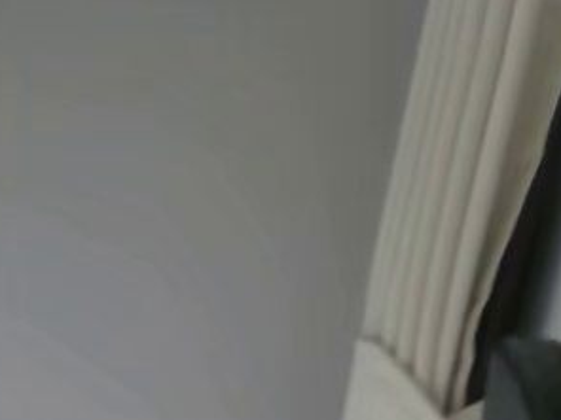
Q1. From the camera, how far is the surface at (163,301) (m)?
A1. 1.51

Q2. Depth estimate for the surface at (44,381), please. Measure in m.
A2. 1.52

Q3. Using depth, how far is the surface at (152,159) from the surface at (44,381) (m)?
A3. 0.33

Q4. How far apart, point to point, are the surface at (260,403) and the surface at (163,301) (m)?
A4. 0.18

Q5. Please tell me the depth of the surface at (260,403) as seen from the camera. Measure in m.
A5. 1.50

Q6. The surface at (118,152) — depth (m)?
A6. 1.50

